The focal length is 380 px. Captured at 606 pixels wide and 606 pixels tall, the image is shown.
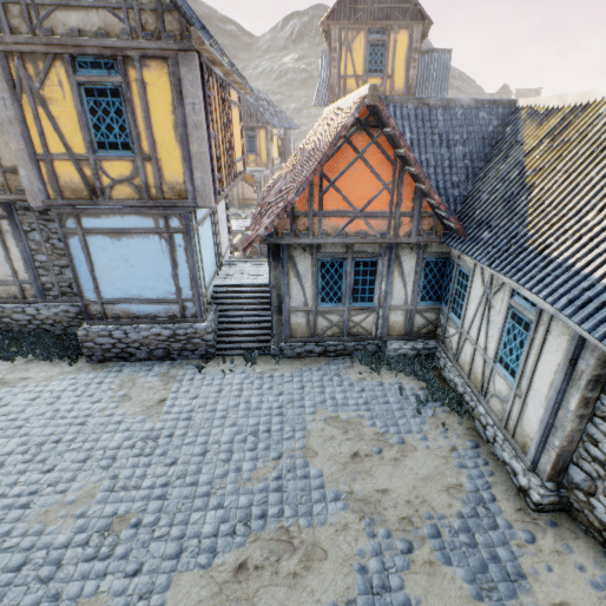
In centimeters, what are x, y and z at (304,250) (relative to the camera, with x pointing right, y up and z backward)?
(7, 127, -948)

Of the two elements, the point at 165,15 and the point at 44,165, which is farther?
the point at 44,165

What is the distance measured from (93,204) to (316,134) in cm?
642

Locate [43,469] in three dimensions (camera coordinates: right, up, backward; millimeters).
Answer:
(-4774, -3100, -7068)

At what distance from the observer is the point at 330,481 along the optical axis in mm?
6614

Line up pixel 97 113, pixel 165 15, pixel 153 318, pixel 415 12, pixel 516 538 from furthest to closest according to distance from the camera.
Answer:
pixel 415 12
pixel 153 318
pixel 97 113
pixel 165 15
pixel 516 538

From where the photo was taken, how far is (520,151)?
8622 millimetres

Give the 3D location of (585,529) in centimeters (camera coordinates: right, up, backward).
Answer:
(454, -364, -555)

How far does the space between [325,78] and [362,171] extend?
18729 millimetres

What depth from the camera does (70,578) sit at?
5.25 metres

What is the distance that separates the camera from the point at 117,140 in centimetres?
867

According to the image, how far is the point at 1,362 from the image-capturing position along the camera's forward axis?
1050 centimetres

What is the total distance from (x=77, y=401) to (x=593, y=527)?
10425 mm

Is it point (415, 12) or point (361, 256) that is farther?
point (415, 12)

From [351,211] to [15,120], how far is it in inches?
285

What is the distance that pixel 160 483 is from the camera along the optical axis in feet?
21.9

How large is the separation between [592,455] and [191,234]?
9062 mm

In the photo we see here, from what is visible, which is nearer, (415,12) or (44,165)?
(44,165)

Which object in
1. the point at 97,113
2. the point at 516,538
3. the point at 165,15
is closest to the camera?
the point at 516,538

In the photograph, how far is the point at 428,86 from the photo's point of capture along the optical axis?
22.5 m

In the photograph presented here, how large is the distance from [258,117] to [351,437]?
27086 millimetres

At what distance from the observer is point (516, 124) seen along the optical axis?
946cm

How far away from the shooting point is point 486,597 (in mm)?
4757
